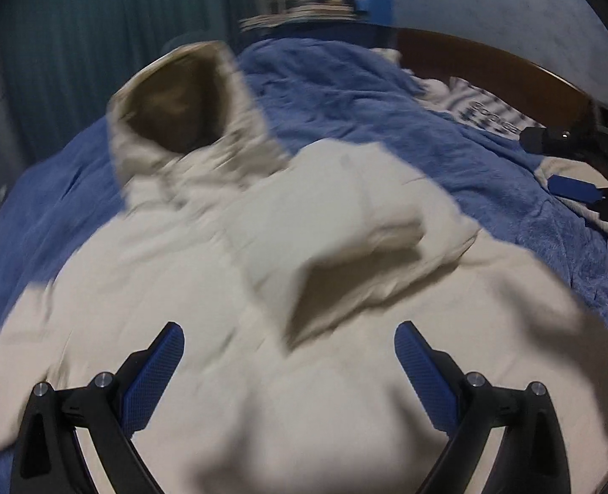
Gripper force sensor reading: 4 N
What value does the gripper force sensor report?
4 N
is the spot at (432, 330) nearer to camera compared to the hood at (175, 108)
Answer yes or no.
yes
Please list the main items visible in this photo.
Cream hooded garment, blue bedding, wooden headboard, curtain, gripper fingers
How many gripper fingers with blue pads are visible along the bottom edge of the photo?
There are two such gripper fingers.
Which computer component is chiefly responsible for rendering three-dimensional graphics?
The graphics processing unit
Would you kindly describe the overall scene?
A cream garment with a raised hood is spread over blue bedding, with part of it folded over on itself. A curved brown wooden headboard and a teal curtain appear in the background. Black gripper fingers with blue pads extend into view from the bottom of the photo.
